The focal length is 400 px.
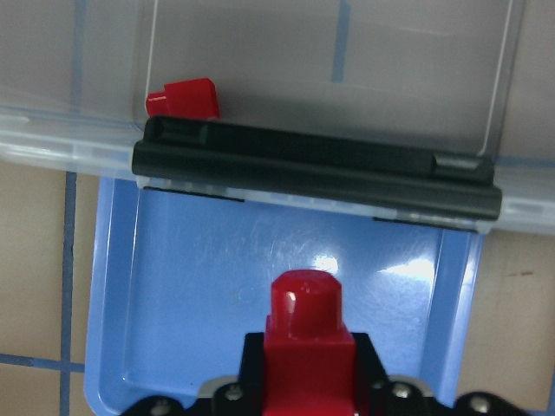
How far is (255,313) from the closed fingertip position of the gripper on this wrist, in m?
0.229

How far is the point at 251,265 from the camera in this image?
1.240 feet

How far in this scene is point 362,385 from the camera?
0.428 ft

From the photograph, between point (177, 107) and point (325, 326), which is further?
point (177, 107)

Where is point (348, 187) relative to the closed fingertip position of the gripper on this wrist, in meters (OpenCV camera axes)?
(0.021, -0.068, 0.035)

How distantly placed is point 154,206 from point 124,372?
0.545 feet

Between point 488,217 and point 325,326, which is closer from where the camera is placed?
point 325,326

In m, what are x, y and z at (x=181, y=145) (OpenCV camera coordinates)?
(-0.049, -0.031, 0.200)

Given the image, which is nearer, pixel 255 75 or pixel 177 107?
pixel 177 107

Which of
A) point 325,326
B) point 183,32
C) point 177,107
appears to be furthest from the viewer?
point 183,32

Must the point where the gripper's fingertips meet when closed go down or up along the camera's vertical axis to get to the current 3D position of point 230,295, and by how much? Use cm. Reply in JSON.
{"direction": "down", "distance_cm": 2.6}

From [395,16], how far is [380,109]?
0.267ft

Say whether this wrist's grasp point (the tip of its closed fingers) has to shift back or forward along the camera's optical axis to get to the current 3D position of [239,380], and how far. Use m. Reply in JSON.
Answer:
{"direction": "back", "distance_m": 0.039}

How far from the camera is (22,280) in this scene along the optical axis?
1.280ft

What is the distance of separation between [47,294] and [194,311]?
14.6cm

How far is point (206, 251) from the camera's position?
378 millimetres

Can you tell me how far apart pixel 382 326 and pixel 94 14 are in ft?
1.281

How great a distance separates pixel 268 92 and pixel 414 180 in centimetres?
20.3

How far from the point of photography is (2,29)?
0.364m

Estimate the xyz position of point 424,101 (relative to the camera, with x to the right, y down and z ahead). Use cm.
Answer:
(12.8, -9.4, 35.7)

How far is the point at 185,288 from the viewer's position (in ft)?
1.255

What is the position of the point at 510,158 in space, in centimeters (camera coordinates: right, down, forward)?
(20.6, -4.5, 36.0)

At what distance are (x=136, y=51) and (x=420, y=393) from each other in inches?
14.07

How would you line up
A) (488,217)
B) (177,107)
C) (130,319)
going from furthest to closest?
(130,319), (177,107), (488,217)

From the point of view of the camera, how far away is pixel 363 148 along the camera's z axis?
0.200 metres

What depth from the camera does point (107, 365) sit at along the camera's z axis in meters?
0.377

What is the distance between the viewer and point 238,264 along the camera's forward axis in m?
0.378
